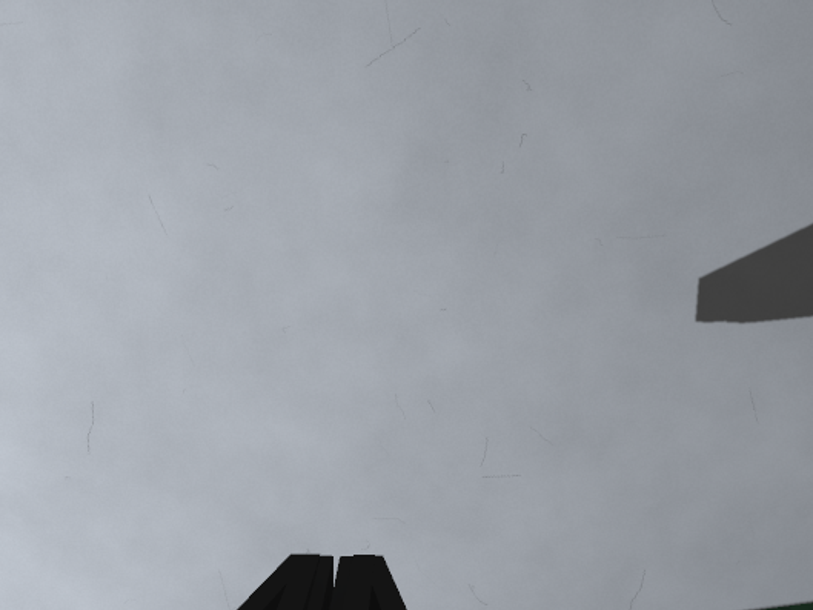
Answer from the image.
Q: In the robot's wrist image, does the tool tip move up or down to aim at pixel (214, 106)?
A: Up.
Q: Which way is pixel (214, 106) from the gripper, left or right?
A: Left.
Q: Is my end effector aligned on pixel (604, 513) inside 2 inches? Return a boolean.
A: False
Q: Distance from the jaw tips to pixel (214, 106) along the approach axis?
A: About 4.6 inches.
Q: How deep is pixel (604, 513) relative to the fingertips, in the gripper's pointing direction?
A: About 4.9 inches.
